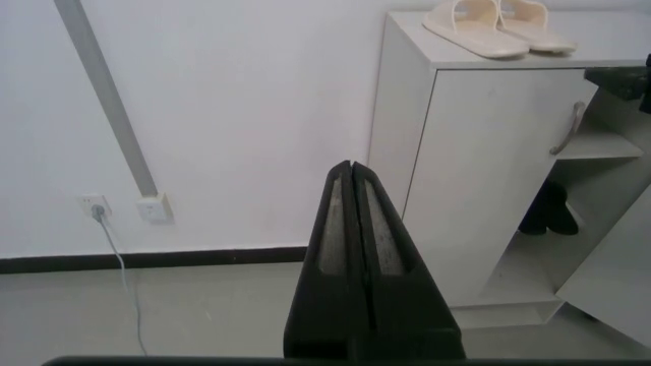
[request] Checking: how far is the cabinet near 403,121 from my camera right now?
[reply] It's 50.8 centimetres away.
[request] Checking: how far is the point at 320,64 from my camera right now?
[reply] It's 65.2 centimetres away.
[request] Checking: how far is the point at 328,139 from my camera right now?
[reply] It's 75.1 centimetres away.
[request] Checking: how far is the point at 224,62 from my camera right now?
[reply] It's 63.2 centimetres away.
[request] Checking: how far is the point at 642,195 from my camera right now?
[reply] It's 58.5 centimetres away.
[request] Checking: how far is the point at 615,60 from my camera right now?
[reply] It's 40.2 centimetres away.
